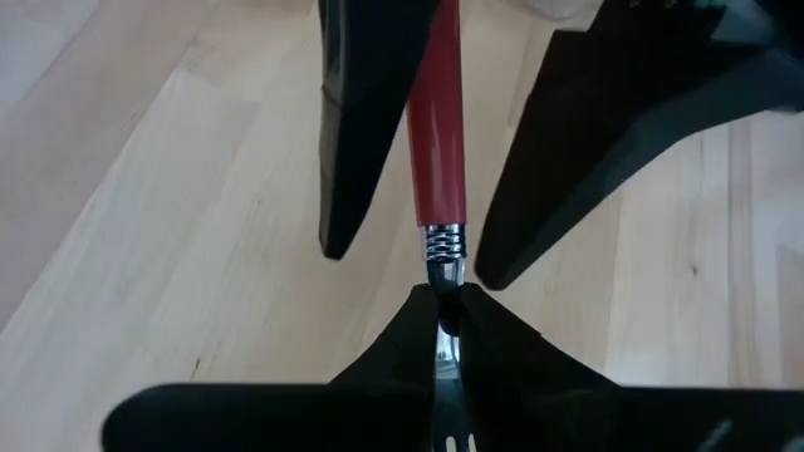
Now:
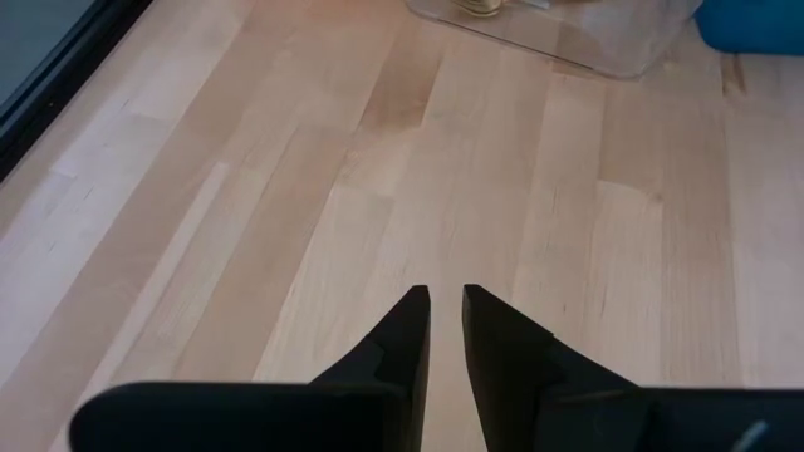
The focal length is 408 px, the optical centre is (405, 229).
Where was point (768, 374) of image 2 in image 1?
[624, 345]
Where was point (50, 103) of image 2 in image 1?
out of view
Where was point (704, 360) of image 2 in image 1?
[574, 330]
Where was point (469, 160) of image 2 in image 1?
hidden
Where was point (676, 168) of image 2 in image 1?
hidden
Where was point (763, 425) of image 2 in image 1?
on the gripper
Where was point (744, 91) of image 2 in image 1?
hidden
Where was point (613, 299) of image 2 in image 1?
hidden
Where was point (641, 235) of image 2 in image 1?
hidden
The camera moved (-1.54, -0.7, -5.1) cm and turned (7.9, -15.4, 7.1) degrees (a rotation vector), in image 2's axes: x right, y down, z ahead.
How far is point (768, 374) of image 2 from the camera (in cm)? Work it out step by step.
In image 1: (624, 345)
Lens distortion: small
Without the rotation = (624, 345) rotated by (-7.9, 15.4, -7.1) degrees = (835, 399)
Disparity in x = 835 − 768 = 67 px
Pixels from centre = 835 − 405 = 430 px
Depth = (focal length × move right − pixels from centre × move ahead) / disparity = (408 × (-1.54) − 430 × (-5.1)) / 67 = (-628.32 − (-2193)) / 67 = 1564.68 / 67 = 23.4 cm
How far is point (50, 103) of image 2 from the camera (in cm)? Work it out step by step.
In image 1: out of view, so can't triangulate
Depth by eye ≈ 32.4 cm
